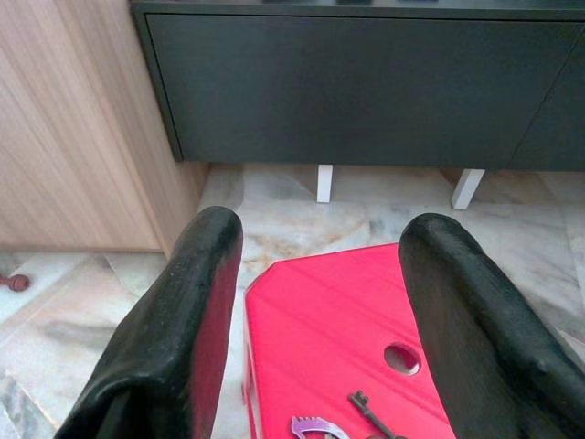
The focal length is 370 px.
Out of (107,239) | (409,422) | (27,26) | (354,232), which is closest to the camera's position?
(409,422)

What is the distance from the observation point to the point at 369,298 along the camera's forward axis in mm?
368

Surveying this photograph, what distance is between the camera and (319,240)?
3.194 feet

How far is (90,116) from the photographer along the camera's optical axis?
58.7 cm

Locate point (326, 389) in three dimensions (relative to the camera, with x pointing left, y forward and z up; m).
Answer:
(-0.028, 0.306, -0.140)

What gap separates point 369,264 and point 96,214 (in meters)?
0.62

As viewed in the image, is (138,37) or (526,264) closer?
(138,37)

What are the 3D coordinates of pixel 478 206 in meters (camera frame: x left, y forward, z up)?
(-0.526, 1.050, 0.037)

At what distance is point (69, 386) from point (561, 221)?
1.25 meters

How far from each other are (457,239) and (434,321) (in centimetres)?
1.9

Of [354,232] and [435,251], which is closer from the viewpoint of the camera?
[435,251]

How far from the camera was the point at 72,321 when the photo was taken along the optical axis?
816mm

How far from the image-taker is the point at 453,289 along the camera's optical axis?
74mm

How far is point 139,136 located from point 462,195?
81.5 centimetres

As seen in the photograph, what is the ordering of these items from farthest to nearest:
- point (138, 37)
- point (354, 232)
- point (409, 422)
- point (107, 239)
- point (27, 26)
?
point (354, 232)
point (107, 239)
point (138, 37)
point (27, 26)
point (409, 422)

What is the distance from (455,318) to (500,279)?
1.1 cm

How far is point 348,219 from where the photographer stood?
102.0 cm

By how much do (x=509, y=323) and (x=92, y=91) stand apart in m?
0.63

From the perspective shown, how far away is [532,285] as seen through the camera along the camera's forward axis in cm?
87.7

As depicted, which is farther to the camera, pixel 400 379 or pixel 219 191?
pixel 219 191

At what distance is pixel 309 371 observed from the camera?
0.32m

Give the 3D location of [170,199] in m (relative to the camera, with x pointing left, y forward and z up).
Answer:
(0.277, 0.836, 0.044)

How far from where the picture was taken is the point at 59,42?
0.50 meters
